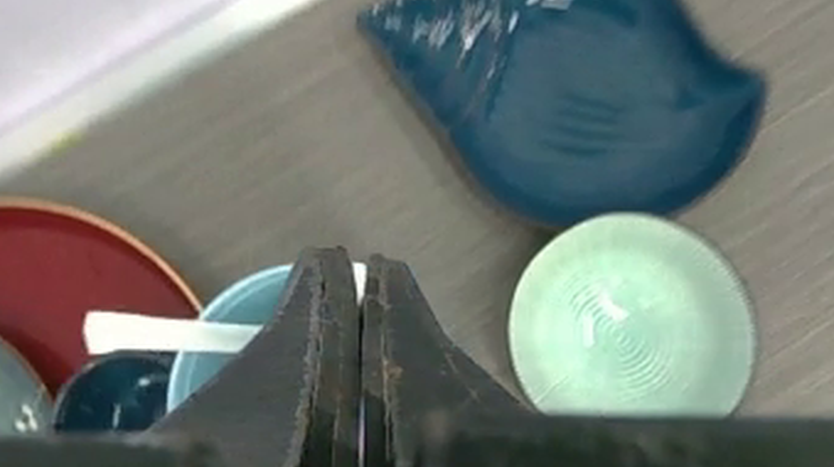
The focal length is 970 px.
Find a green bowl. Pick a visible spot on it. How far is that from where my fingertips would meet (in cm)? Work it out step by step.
Where the fingertips would meet: pixel (356, 271), depth ≈ 14.9 cm
Green bowl: pixel (631, 320), depth ≈ 47.3 cm
Ahead = object depth - fingertip depth = 47.3 - 14.9 = 32.4 cm
Right of the fingertips ≈ 12.7 cm
Down from the fingertips ≈ 6.4 cm
Straight-line distance = √(ahead² + right² + down²) = √(32.4² + 12.7² + 6.4²) = 35.4 cm
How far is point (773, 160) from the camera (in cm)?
51.1
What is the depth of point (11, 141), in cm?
58.7
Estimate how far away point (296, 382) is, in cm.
9.3
